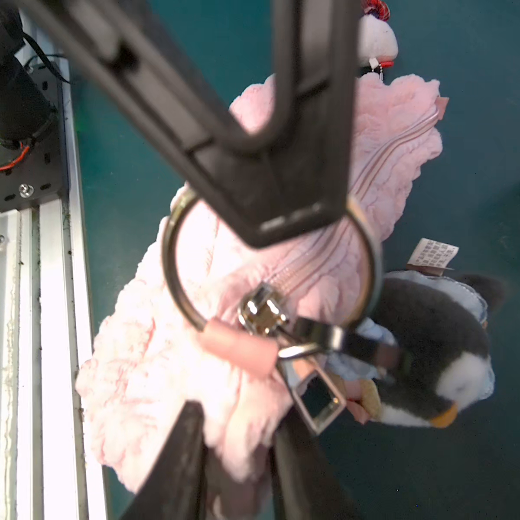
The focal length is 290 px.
What forward distance along the tool axis separates the fingertips from the silver zipper slider located at (x=262, y=310)? Use cm. Answer in JSON.
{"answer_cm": 1.0}
What distance is the penguin plush located at (x=433, y=342) from the camera at? Use cm. Answer in JSON.
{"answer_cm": 14.4}
sideways and vertical correction to aim the gripper at the silver zipper slider located at (x=262, y=310)? Use cm. Answer in JSON. Positive means left and down.
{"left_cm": -0.5, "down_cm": -3.2}
